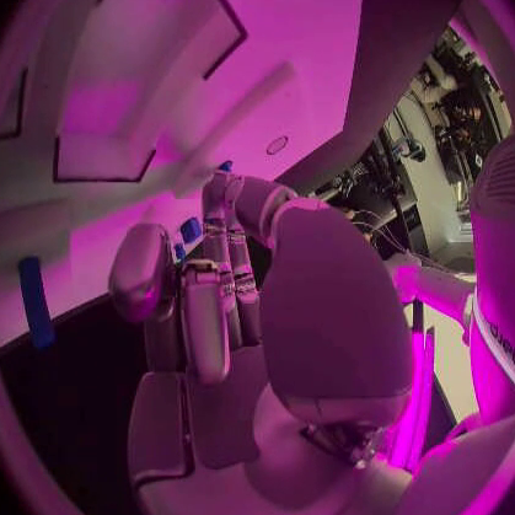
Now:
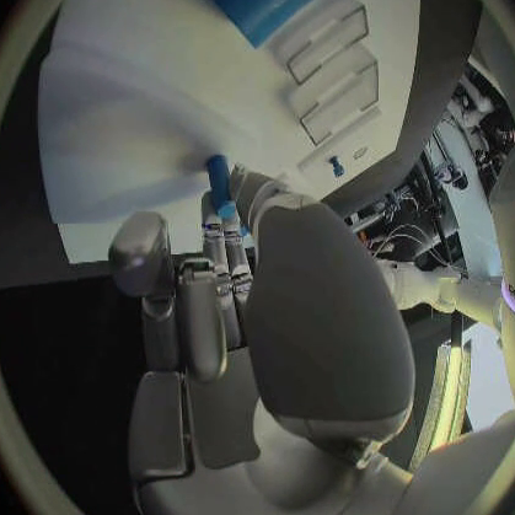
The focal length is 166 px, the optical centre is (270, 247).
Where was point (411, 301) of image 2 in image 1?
hidden
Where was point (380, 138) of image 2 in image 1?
[314, 115]
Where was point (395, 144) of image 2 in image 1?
[342, 125]
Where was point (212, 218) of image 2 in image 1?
moved
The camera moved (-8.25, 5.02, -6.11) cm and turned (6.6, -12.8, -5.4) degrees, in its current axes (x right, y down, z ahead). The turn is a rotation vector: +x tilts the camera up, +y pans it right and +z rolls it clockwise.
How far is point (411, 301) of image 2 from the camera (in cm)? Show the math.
In image 1: hidden, so can't triangulate
Estimated depth ≈ 38.1 cm
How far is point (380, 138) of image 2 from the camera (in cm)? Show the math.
In image 1: (314, 115)
Lens distortion: too large to triangulate
Estimated depth ≈ 19.6 cm
